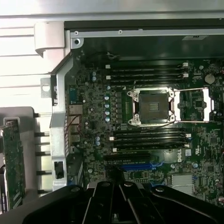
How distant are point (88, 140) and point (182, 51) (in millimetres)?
233

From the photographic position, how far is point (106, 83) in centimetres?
35.4

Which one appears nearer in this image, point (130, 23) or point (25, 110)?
point (130, 23)

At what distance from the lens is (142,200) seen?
0.088m

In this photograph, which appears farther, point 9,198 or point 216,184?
point 216,184

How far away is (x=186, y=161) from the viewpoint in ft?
1.216

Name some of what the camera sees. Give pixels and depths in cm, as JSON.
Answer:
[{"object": "gpu", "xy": [13, 160], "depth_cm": 30.5}]

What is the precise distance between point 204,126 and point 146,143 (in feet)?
0.407

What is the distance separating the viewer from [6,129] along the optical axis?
287 mm

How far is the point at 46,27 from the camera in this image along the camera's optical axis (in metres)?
0.203

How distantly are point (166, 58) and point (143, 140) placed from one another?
0.538 ft

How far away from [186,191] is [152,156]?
0.318 feet

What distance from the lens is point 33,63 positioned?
36.7 centimetres

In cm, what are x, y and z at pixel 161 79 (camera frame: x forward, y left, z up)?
(36.2, -9.6, 6.2)

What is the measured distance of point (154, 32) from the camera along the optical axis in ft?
0.699

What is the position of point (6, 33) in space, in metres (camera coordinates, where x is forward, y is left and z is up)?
(0.362, 0.213, 0.158)

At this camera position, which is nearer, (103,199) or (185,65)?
(103,199)

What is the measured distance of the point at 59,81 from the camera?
8.66 inches
